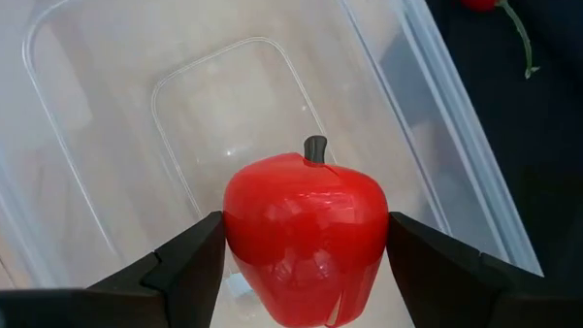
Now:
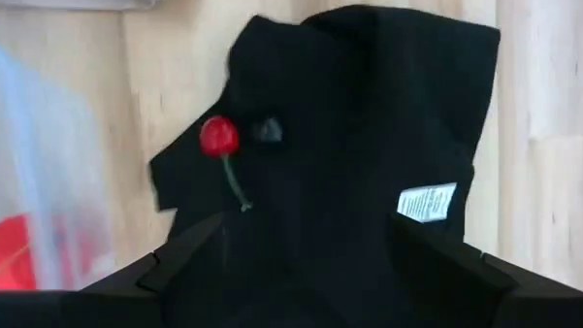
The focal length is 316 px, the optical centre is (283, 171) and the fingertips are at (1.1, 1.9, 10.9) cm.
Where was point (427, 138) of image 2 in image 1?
out of view
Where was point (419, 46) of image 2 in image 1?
out of view
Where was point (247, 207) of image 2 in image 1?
[533, 70]
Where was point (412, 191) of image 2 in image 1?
out of view
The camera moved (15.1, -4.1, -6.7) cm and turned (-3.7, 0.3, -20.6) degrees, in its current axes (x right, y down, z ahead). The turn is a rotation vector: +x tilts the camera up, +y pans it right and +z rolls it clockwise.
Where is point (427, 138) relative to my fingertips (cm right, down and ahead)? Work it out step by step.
Same point in image 1: out of view, so can't triangulate
Depth ≈ 19.8 cm
Right of the camera = (x − centre x) × depth ÷ focal length = (427 − 283) × 19.8 ÷ 316 = 9.0 cm
Down from the camera = (y − centre y) × depth ÷ focal length = (138 − 171) × 19.8 ÷ 316 = -2.1 cm
Offset = (right, down, depth) − fingertips = (9.0, -2.1, 19.8) − (1.1, 1.9, 10.9) = (7.9, -4.0, 8.9) cm
Is that point where the fingertips would close? no
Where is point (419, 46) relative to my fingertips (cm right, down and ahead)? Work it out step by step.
Same point in image 1: out of view, so can't triangulate
Depth ≈ 18.3 cm
Right of the camera = (x − centre x) × depth ÷ focal length = (419 − 283) × 18.3 ÷ 316 = 7.9 cm
Down from the camera = (y − centre y) × depth ÷ focal length = (46 − 171) × 18.3 ÷ 316 = -7.2 cm
Offset = (right, down, depth) − fingertips = (7.9, -7.2, 18.3) − (1.1, 1.9, 10.9) = (6.8, -9.1, 7.4) cm
Is that point where the fingertips would close? no
